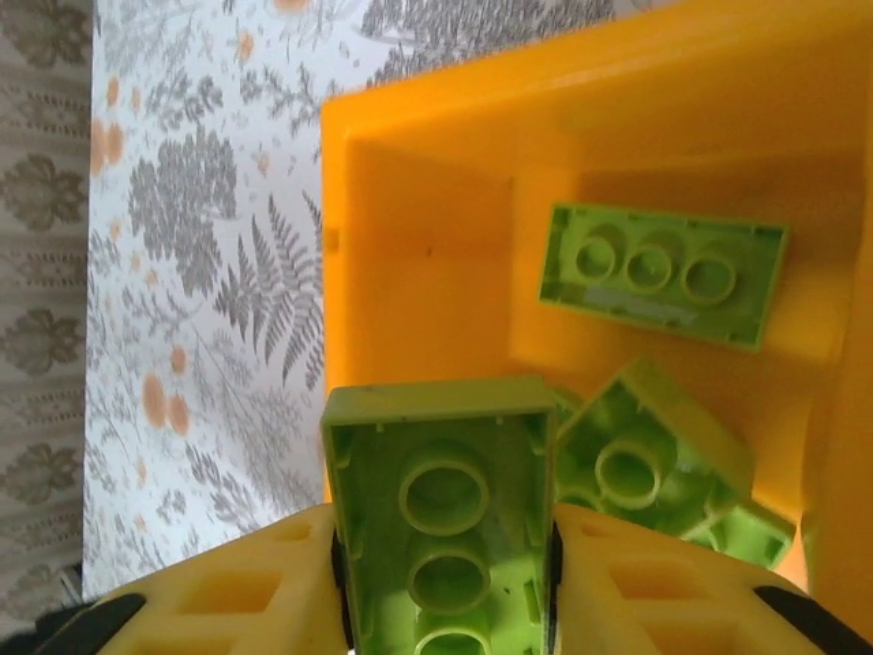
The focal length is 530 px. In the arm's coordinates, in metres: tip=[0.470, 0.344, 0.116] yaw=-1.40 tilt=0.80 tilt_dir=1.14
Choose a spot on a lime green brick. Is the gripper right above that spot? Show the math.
Lime green brick: pixel (439, 506)
Where the gripper would land: (447, 530)
Error right in the picture ≈ 0.008 m
Error up in the picture ≈ 0.009 m
Picture right, in the arm's axes = (cos(yaw), sin(yaw)) = (cos(-1.40), sin(-1.40)) = (0.170, -0.985)
Picture up, in the arm's axes = (-sin(yaw), cos(yaw)) = (0.985, 0.170)
Move = error right × picture right + error up × picture up = 0.008 × (0.170, -0.985) + 0.009 × (0.985, 0.170) = (0.010, -0.006) m
Goal = tip + move = (0.470, 0.344) + (0.010, -0.006) = (0.480, 0.338) m
Length of the move = √(0.010² + (-0.006)²) = 0.012 m
Lined up (within 0.02 m)? 0.012 < 0.02, so yes
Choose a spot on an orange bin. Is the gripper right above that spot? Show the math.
Orange bin: pixel (411, 205)
Where the gripper would land: (447, 530)
Error right in the picture ≈ -0.042 m
Error up in the picture ≈ 0.069 m
Picture right, in the arm's axes = (cos(yaw), sin(yaw)) = (cos(-1.40), sin(-1.40)) = (0.170, -0.985)
Picture up, in the arm's axes = (-sin(yaw), cos(yaw)) = (0.985, 0.170)
Move = error right × picture right + error up × picture up = -0.042 × (0.170, -0.985) + 0.069 × (0.985, 0.170) = (0.061, 0.053) m
Goal = tip + move = (0.470, 0.344) + (0.061, 0.053) = (0.531, 0.397) m
Length of the move = √(0.061² + 0.053²) = 0.081 m
Lined up (within 0.02 m)? 0.081 ≥ 0.02, so no
